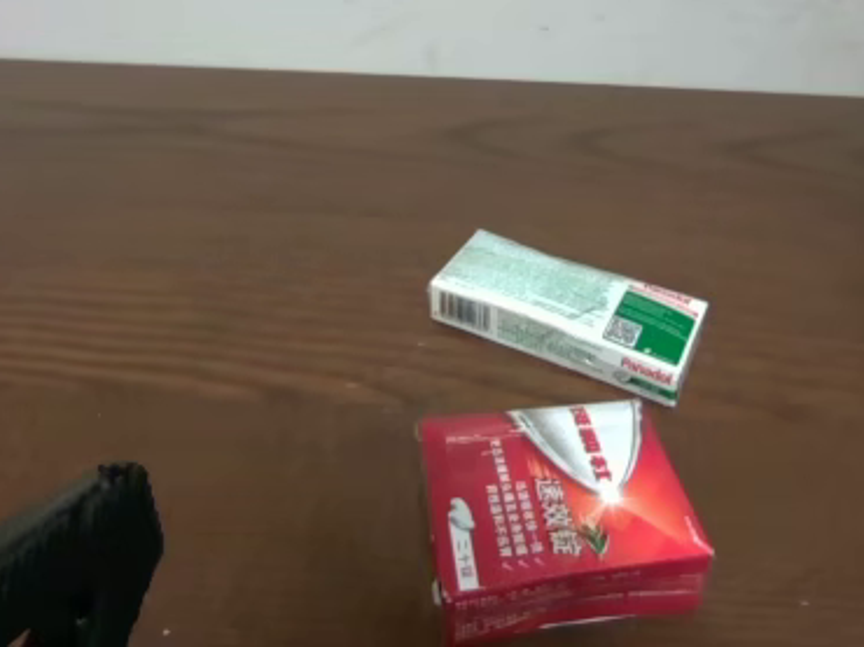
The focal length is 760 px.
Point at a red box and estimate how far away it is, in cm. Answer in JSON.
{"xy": [568, 538], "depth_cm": 23.3}
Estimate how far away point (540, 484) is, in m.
0.249
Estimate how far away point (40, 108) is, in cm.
54.8
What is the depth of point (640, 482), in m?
0.252
